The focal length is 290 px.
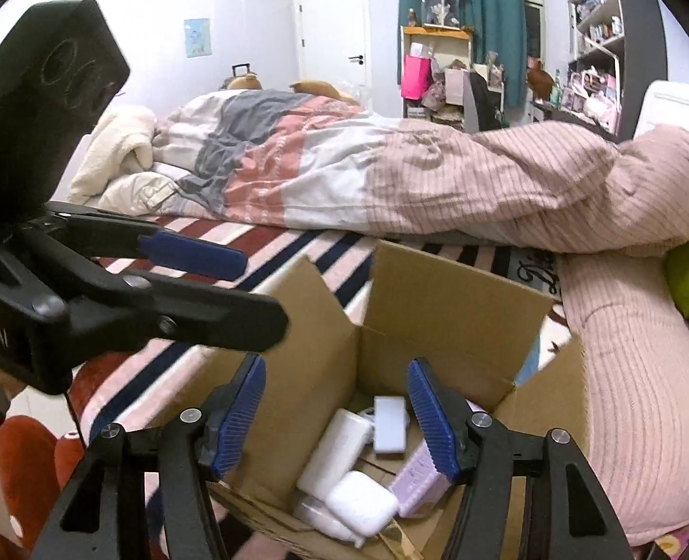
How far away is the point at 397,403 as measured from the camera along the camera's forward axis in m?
0.241

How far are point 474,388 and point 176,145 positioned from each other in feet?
2.749

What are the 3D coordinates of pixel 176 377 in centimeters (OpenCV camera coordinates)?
(-20.4, 11.7, 29.6)

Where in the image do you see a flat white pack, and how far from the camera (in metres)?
(389, 424), 0.230 metres

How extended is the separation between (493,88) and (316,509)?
8.735 feet

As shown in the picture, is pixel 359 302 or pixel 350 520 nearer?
pixel 350 520

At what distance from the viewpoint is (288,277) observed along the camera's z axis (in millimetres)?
178

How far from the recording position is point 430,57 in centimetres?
188.4

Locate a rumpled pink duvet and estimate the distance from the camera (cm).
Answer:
(428, 187), 42.2 cm

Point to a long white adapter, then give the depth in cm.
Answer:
(334,454), 20.9 cm

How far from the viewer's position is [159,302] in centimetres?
6.7

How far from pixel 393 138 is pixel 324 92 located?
33.3cm

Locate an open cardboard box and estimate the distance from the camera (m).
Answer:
(447, 305), 0.187 m

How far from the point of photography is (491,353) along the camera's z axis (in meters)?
0.180

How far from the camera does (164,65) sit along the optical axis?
1.511 metres

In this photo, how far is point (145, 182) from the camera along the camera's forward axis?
58.8 cm

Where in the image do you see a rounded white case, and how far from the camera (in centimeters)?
(363, 503), 17.0 centimeters

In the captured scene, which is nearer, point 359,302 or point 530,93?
point 359,302

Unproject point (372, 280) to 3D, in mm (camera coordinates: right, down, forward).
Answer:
(20, 1, 206)

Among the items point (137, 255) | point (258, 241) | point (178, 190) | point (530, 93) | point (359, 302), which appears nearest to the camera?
point (137, 255)

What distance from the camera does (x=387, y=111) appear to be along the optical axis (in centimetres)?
259.6

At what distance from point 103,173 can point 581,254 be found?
1100 mm
